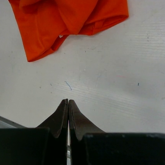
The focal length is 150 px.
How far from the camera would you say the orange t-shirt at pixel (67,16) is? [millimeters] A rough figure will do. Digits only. 261
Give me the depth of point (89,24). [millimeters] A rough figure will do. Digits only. 273
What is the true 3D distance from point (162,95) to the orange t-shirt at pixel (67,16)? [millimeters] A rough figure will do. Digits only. 205
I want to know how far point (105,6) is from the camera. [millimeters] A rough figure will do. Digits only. 256
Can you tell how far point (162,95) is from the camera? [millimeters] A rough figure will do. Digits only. 253
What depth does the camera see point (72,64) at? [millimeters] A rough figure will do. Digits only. 309
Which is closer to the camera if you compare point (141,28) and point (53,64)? point (141,28)
